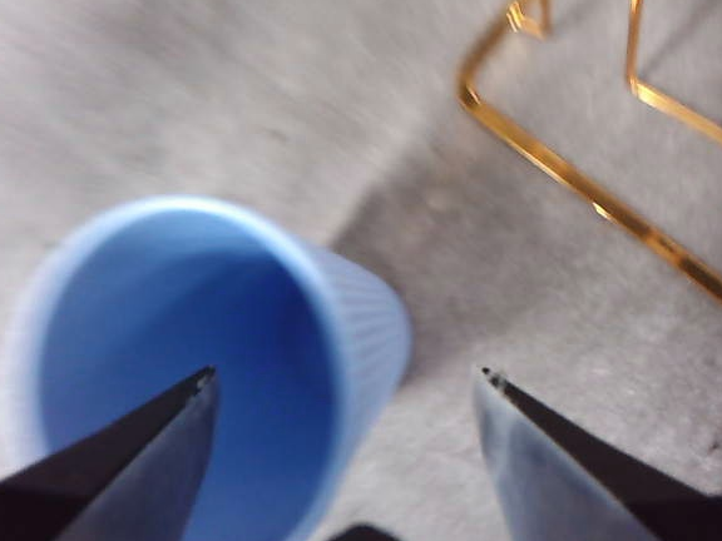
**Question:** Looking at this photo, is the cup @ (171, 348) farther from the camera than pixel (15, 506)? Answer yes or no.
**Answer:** Yes.

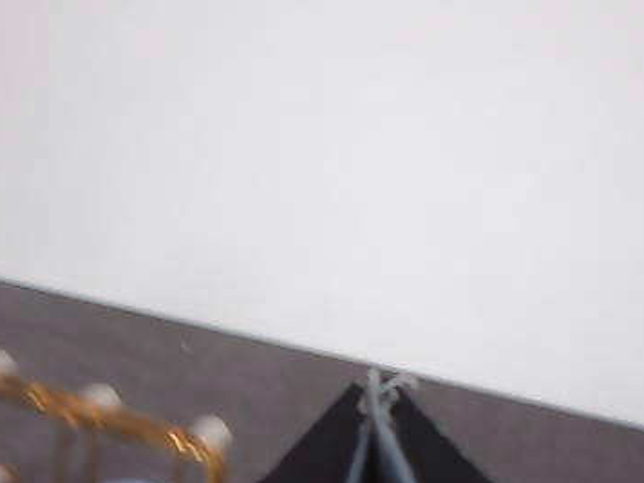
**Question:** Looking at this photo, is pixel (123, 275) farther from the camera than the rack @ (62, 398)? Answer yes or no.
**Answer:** Yes.

